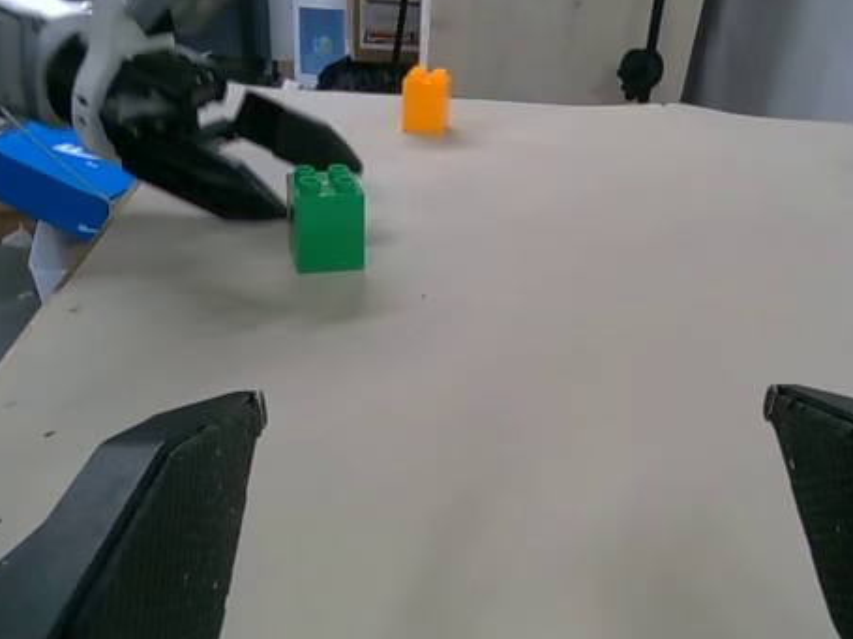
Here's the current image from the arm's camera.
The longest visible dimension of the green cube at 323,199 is 2 in.
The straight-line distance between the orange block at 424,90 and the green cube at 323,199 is 10 in.
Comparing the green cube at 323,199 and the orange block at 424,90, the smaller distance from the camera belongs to the green cube.
